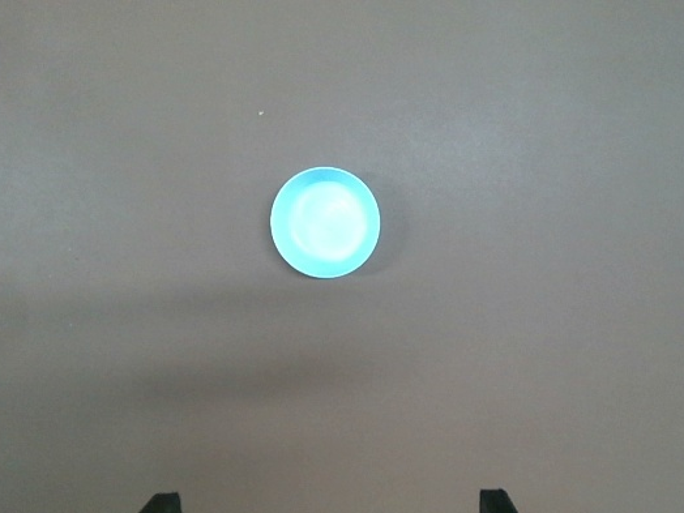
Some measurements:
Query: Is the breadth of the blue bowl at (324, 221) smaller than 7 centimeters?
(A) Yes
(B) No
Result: B
